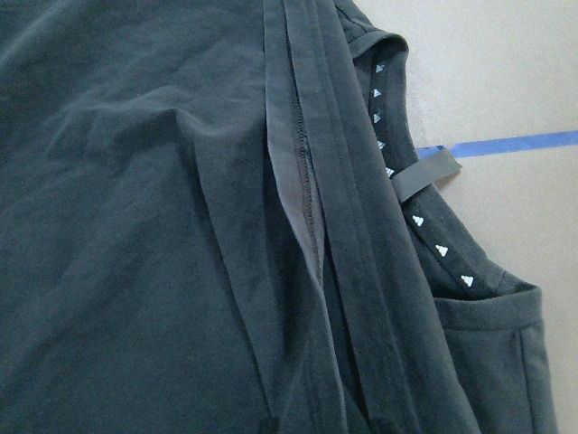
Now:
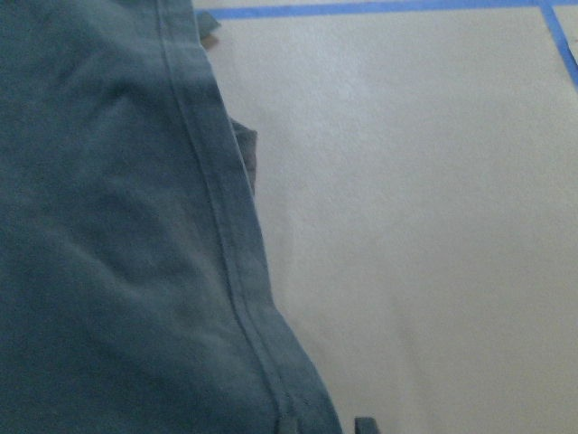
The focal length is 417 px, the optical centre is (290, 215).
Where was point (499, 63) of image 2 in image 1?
out of view
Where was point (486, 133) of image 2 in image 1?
out of view
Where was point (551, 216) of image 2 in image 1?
out of view
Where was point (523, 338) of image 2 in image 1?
out of view
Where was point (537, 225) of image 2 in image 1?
out of view
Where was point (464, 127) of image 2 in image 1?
out of view
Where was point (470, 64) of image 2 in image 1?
out of view
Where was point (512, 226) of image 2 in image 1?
out of view
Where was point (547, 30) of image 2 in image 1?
out of view
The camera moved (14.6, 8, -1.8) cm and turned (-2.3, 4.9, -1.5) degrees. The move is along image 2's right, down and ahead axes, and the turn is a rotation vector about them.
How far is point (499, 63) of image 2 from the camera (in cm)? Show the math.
Same point in image 1: out of view, so can't triangulate
Depth ~ 28.5 cm
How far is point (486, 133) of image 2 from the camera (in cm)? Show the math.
Same point in image 1: out of view, so can't triangulate
Depth ~ 26.3 cm
